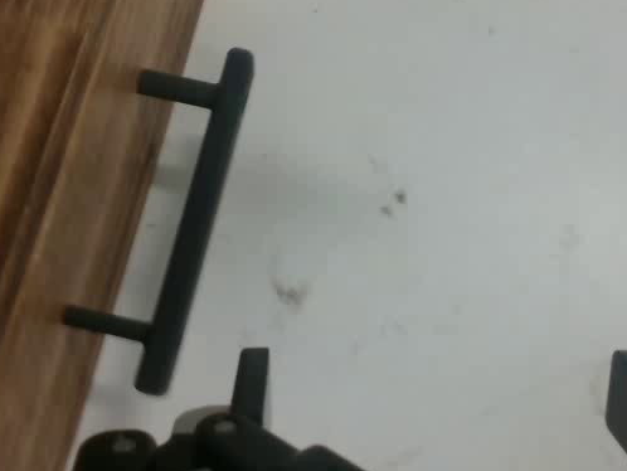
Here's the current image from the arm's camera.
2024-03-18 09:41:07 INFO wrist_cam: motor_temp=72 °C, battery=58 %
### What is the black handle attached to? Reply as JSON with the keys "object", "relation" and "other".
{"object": "black handle", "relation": "attached to", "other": "brown wooden panel"}

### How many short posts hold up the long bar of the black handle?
Two short posts hold up the long bar.

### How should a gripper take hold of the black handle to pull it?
Close around the long bar, then pull steadily.

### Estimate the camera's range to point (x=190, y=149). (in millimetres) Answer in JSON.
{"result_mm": 454}

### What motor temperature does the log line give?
72 °C

